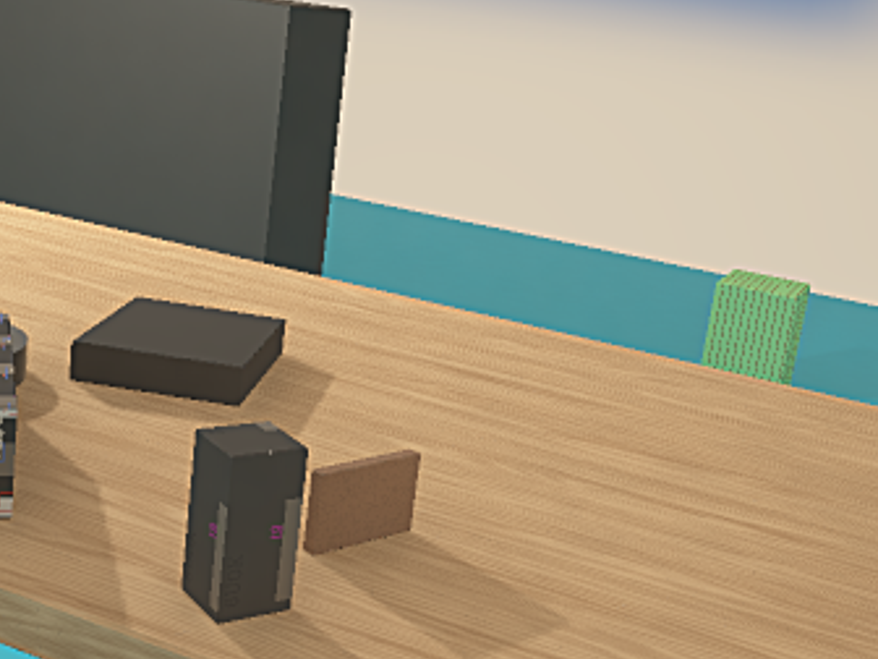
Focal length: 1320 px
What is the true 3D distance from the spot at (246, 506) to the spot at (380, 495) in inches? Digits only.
4.8
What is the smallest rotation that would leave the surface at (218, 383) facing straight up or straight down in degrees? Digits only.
90
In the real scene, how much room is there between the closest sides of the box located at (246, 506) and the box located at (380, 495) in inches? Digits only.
1.6
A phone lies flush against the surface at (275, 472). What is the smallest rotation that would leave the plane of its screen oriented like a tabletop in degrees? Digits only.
90
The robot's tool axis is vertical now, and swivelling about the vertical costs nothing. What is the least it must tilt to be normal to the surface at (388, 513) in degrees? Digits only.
90
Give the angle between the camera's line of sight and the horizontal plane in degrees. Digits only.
15
